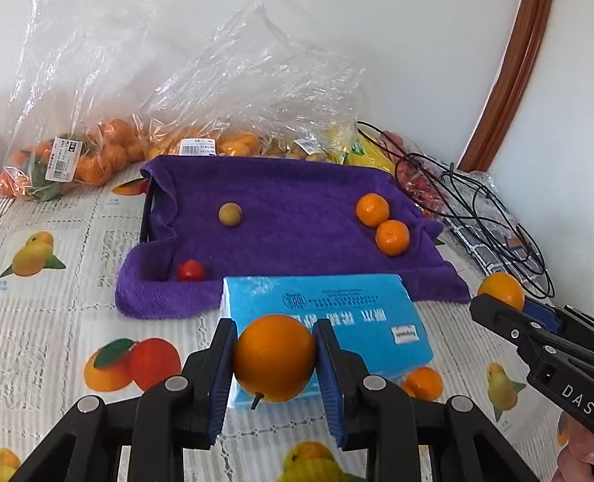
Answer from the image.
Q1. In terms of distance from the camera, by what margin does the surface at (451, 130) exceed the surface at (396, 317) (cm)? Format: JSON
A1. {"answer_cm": 39.4}

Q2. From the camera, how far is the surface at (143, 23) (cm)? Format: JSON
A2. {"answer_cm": 27.7}

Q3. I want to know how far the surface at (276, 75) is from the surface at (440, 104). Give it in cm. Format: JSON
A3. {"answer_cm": 39.9}

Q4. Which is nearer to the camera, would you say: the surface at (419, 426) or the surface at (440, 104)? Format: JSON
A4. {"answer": "surface at (419, 426)"}

